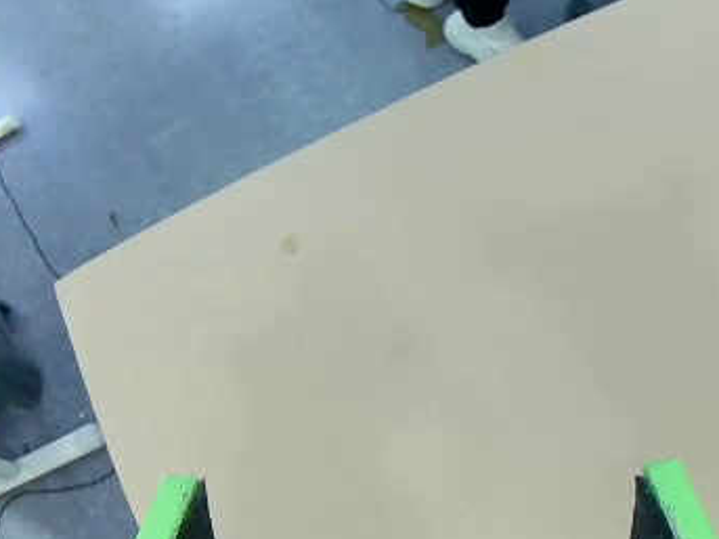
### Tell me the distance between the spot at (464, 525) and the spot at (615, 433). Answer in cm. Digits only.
16.3

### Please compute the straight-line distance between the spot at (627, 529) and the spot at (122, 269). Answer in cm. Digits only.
58.2

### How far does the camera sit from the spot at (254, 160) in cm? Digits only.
191.1

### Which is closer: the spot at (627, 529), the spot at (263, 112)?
spot at (627, 529)

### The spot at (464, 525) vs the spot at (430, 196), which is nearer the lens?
spot at (464, 525)

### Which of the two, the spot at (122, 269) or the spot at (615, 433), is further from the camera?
spot at (122, 269)

